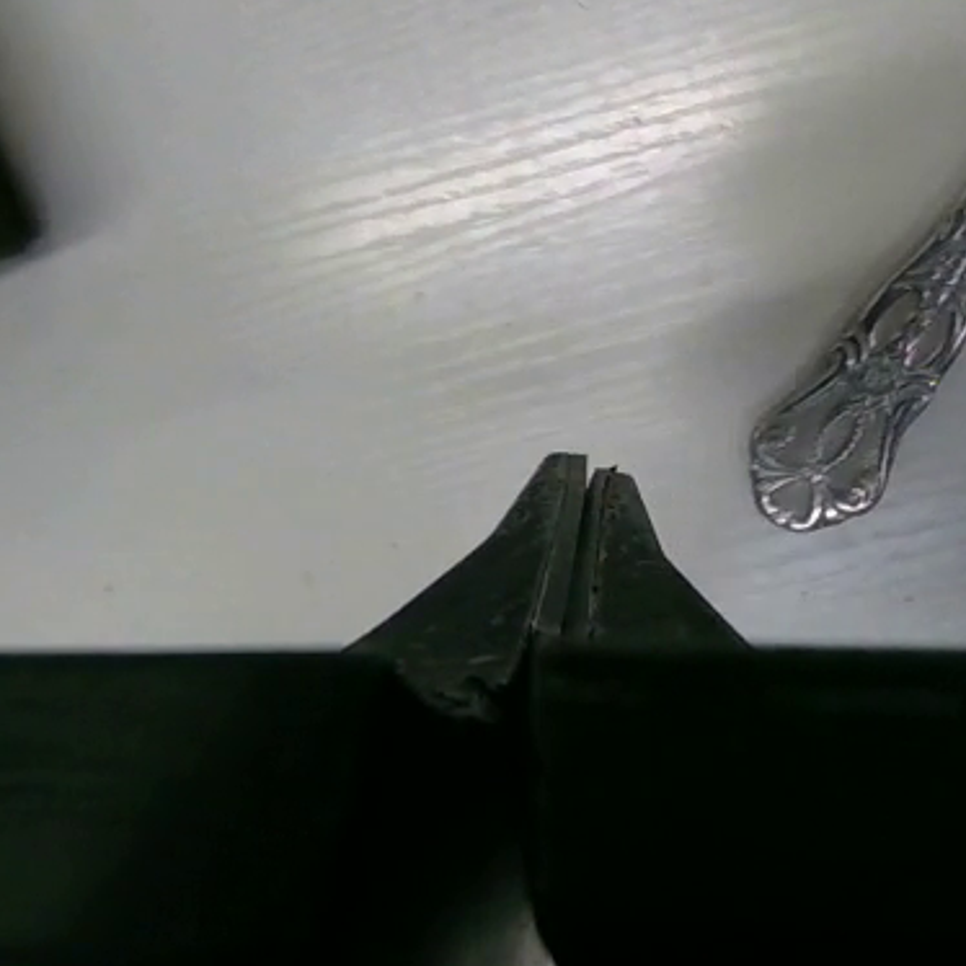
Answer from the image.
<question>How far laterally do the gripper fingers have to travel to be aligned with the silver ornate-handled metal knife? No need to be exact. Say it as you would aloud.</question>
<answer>Right: four centimetres.</answer>
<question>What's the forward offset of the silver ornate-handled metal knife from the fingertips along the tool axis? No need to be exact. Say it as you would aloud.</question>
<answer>Three centimetres.</answer>
